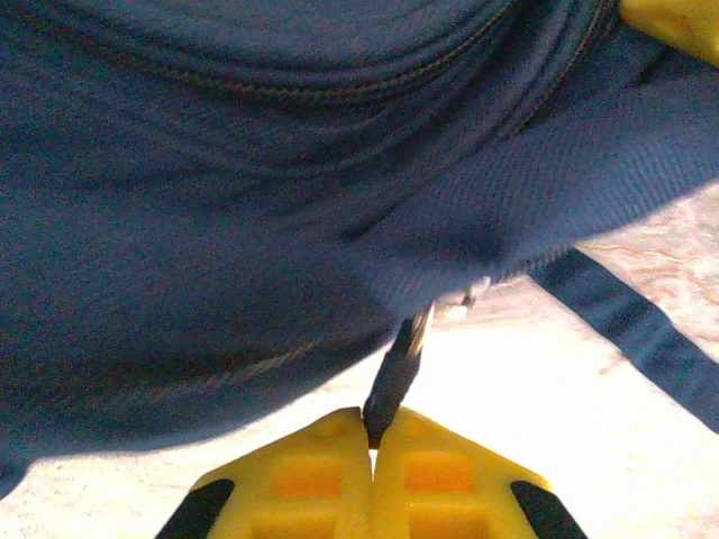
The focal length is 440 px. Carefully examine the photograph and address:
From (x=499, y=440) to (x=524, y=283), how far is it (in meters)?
0.062

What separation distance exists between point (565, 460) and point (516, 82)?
0.145 m

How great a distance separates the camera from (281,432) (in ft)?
0.513

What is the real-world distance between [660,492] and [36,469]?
9.13 inches

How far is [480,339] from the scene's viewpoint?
0.171m

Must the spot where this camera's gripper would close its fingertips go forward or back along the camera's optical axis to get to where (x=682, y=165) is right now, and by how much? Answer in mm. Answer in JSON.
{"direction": "back", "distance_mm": 20}

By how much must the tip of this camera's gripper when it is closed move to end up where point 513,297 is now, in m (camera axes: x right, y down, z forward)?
(0.058, -0.024, 0.081)

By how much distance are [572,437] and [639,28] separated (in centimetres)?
14.5

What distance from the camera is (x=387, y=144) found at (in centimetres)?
10.4

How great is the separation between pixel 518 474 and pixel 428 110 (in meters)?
0.079

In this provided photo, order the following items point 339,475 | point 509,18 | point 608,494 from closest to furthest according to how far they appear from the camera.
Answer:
1. point 339,475
2. point 509,18
3. point 608,494

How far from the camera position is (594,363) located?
178 mm

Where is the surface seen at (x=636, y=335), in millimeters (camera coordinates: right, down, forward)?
(112, 27, 180)

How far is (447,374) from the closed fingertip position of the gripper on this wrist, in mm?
81

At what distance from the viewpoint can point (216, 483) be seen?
6.2 cm

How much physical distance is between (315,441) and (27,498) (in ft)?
0.425

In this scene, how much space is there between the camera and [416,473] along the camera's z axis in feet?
0.229

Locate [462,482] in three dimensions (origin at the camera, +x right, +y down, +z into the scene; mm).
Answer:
(15, 33, 68)

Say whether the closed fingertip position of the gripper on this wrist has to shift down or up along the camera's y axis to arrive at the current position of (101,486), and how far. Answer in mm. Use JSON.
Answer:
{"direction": "down", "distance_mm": 37}

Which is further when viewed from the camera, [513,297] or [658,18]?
[513,297]

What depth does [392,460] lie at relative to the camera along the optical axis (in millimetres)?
68

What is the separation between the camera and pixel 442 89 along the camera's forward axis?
0.341 feet

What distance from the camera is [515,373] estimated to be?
0.172 metres

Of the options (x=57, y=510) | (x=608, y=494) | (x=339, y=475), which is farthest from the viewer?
(x=608, y=494)

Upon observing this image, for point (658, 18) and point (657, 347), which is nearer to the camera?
point (658, 18)

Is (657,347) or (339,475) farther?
(657,347)

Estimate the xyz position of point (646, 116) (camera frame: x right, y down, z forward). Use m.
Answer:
(0.049, -0.027, 0.076)
